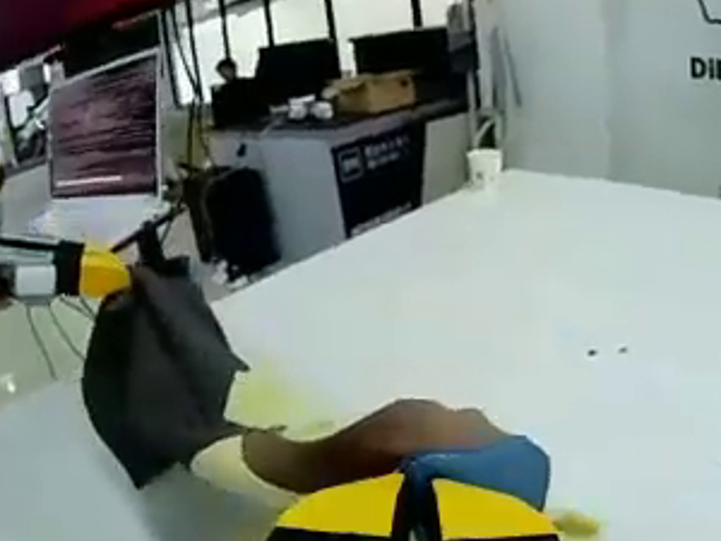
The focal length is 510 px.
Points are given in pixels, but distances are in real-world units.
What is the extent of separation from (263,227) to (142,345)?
8.191 ft

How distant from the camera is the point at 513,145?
8.914 feet

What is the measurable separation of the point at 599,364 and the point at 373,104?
83.50 inches

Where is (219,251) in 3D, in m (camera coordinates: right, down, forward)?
(-0.765, -0.099, 2.691)

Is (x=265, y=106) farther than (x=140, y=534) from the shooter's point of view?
Yes

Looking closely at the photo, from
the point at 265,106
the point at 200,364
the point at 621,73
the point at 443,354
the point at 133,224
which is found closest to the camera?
the point at 200,364

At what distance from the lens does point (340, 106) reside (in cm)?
243.8

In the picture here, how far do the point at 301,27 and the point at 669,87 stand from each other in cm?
363.2

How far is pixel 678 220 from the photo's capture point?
760 millimetres

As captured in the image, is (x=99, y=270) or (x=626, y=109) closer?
(x=99, y=270)

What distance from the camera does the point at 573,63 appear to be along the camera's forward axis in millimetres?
2282

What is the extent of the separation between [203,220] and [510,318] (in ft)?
7.626

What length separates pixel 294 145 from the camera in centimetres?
239.7

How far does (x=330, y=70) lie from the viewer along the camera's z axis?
10.053 feet

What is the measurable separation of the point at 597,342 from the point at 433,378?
180 millimetres

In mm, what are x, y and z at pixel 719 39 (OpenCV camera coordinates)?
(1752, -1125, 1843)

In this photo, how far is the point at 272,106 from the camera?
2.852 metres

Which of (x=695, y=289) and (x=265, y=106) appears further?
(x=265, y=106)

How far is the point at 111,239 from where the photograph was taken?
67.5 cm

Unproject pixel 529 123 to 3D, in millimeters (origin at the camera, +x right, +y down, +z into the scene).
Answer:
(923, -801, 2590)

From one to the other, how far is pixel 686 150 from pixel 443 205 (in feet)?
6.543

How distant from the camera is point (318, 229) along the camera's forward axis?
2.522m

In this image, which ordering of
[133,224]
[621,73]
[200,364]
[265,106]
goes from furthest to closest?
[265,106], [621,73], [133,224], [200,364]
